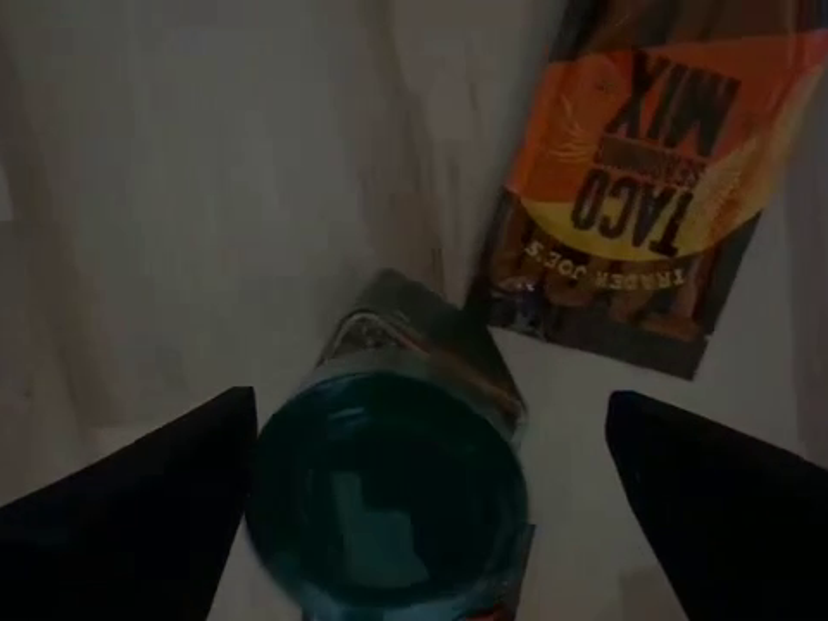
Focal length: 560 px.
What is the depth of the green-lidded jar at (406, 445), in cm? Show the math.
True size: about 3.9 cm
Endpoints: (257, 445), (509, 445)
Apparent size = 509 - 257 = 252 px
Distance from the camera = focal length * true size / apparent size = 560 * 3.9 / 252 = 8.7 cm
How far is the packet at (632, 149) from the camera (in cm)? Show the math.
True size: about 7.7 cm
Endpoints: (531, 113), (768, 198)
Apparent size = sqrt((768 - 531)^2 + (198 - 113)^2) = 252 px
Distance from the camera = focal length * true size / apparent size = 560 * 7.7 / 252 = 17.1 cm
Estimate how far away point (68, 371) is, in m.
0.202
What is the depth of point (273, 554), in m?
0.088
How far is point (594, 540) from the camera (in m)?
0.201
